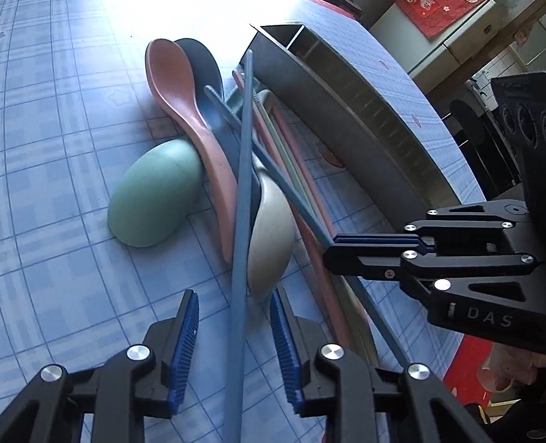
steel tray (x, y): x=357, y=124
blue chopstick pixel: x=241, y=232
